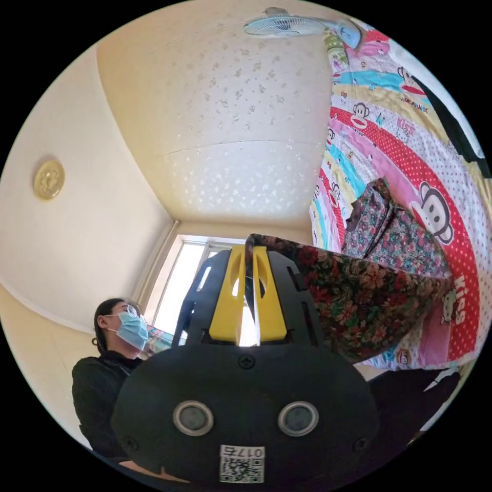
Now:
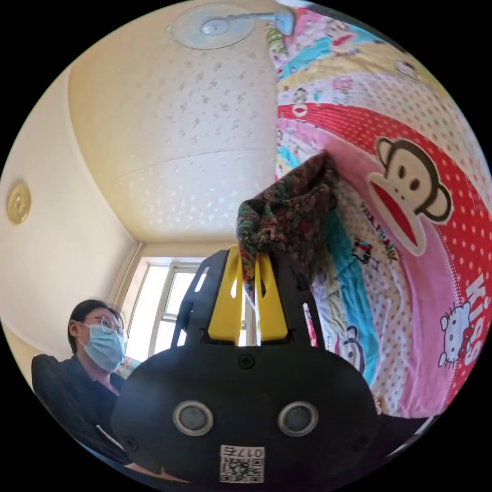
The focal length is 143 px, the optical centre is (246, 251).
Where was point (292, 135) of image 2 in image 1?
[347, 139]
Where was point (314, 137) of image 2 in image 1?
[372, 152]
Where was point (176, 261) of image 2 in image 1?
[212, 241]
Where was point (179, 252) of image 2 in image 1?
[215, 232]
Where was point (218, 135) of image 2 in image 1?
[271, 125]
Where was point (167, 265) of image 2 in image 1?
[202, 244]
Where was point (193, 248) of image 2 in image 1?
[231, 229]
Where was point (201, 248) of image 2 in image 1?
[238, 230]
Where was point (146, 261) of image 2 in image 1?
[181, 238]
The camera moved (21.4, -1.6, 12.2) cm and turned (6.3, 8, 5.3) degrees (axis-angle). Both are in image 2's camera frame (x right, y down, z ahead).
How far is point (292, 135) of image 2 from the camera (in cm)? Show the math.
Same point in image 1: (347, 139)
Lens distortion: too large to triangulate
Depth by eye: about 65.7 cm
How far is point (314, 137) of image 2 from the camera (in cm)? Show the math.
Same point in image 1: (372, 152)
Lens distortion: too large to triangulate
Depth by eye: about 41.1 cm
